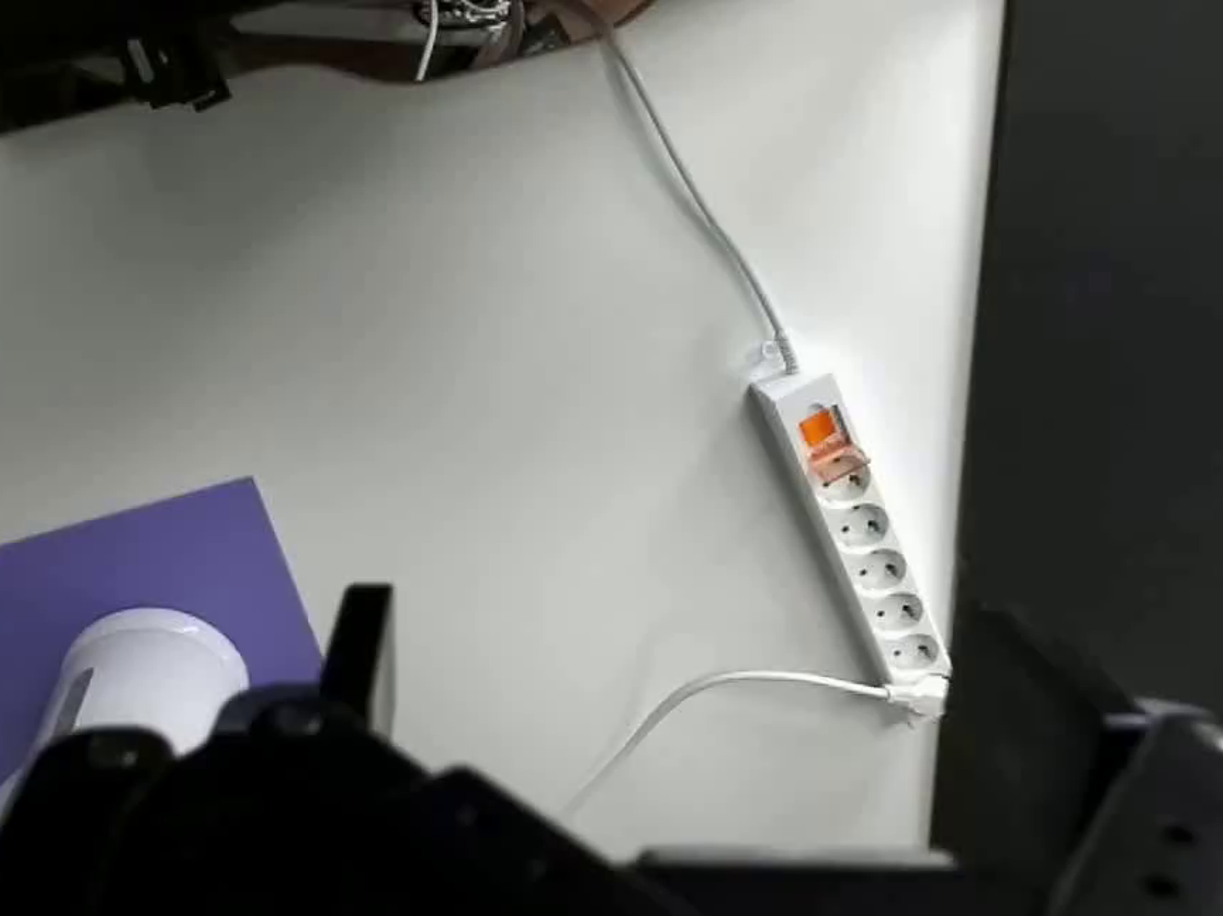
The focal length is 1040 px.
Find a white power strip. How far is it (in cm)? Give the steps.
Location: (826, 464)
Edge pixels: (823, 541), (887, 513)
Size in the image = sqrt((887 - 823)**2 + (541 - 513)**2) = 70 px
Actual size ~ 5.2 cm
Depth = focal length * actual size / size in the image = 1040 * 5.2 / 70 = 77.3 cm
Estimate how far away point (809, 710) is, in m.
0.879
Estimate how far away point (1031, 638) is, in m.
0.140
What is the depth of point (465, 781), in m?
0.097
